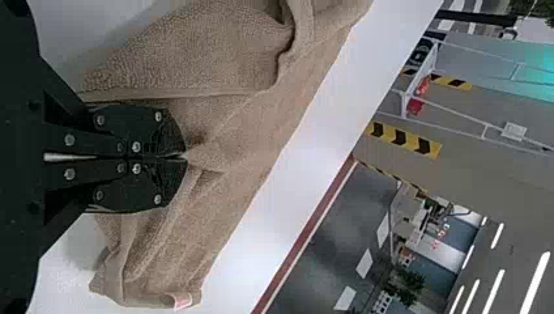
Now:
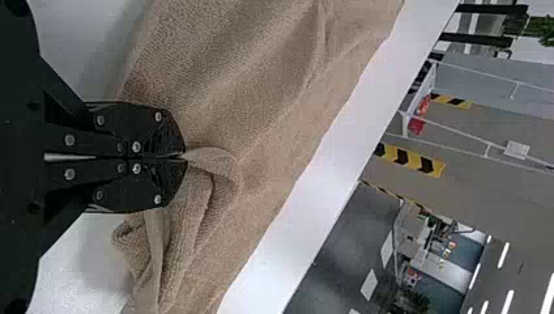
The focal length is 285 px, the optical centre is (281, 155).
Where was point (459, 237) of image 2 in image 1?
[454, 219]
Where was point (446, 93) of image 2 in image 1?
[446, 74]
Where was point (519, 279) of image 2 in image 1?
[510, 259]
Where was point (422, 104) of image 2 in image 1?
[422, 84]
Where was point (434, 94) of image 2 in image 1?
[434, 75]
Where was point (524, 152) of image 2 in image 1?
[521, 134]
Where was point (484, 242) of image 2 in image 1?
[478, 225]
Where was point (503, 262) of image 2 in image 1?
[496, 242]
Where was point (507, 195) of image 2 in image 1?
[502, 176]
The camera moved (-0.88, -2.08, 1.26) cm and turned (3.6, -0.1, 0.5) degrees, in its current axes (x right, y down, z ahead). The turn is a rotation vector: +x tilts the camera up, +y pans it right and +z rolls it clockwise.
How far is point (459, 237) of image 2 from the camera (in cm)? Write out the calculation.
In image 1: (454, 219)
Lens distortion: small
Corrected for the turn = (454, 219) rotated by (-3.6, 0.1, -0.5) degrees = (458, 237)
Parallax in x = 458 - 459 = -1 px, too small to triangulate
Depth by eye: about 1168.5 cm
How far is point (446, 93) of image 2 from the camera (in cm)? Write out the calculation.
In image 1: (446, 74)
Lens distortion: small
Corrected for the turn = (446, 74) rotated by (-3.6, 0.1, -0.5) degrees = (443, 92)
Parallax in x = 443 - 446 = -3 px, too small to triangulate
Depth by eye: about 240.8 cm
